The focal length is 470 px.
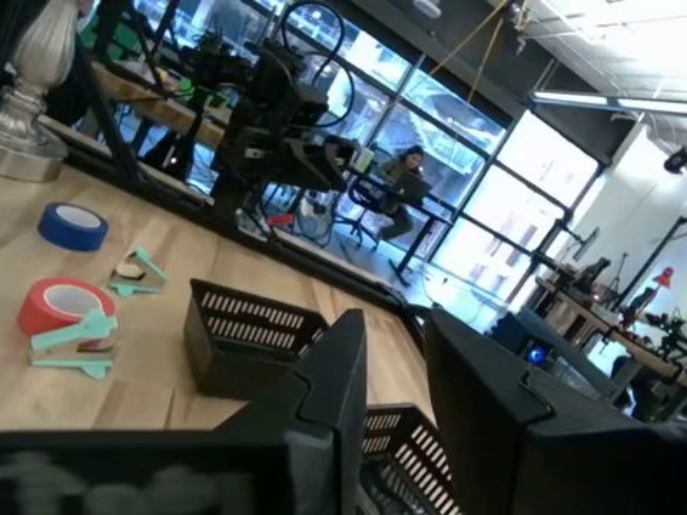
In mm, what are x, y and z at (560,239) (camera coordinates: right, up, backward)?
(2006, 165, -4229)

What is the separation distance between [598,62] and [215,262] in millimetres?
4132

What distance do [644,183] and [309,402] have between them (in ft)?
15.29

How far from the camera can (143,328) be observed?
1.407 ft

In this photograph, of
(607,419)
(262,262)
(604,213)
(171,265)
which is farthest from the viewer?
(604,213)

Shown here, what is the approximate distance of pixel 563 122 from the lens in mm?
4107

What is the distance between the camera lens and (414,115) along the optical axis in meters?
3.99

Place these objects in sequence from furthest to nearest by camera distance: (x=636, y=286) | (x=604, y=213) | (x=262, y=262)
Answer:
1. (x=604, y=213)
2. (x=636, y=286)
3. (x=262, y=262)

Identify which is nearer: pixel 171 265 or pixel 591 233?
pixel 171 265

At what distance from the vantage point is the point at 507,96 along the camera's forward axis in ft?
13.22

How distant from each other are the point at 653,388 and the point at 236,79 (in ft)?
10.66

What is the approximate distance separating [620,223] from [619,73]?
123.9 cm

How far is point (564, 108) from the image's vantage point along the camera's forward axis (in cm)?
407.8

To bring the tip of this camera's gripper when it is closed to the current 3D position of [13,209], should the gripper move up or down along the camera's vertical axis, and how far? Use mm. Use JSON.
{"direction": "up", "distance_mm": 68}

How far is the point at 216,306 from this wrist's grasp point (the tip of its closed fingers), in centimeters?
37.8

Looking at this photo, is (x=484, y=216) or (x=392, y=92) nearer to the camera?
(x=392, y=92)

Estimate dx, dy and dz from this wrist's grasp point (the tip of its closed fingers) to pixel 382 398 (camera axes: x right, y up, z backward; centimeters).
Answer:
(3.2, -14.7, -43.8)

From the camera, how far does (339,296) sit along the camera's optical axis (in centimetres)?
78.9

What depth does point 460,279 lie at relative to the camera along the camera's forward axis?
4.35 meters

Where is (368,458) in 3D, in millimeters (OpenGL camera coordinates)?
(23, -182, -421)

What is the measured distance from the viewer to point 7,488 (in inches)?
1.38

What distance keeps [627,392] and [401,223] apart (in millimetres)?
2112

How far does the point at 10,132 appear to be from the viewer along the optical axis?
1.815 feet

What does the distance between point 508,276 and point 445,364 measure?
4.58 metres

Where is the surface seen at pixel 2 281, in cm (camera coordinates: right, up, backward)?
(-27.7, -1.9, -38.7)

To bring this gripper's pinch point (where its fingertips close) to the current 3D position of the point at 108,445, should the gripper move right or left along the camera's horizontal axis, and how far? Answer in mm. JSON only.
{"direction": "left", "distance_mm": 32}

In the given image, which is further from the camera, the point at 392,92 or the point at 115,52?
the point at 392,92
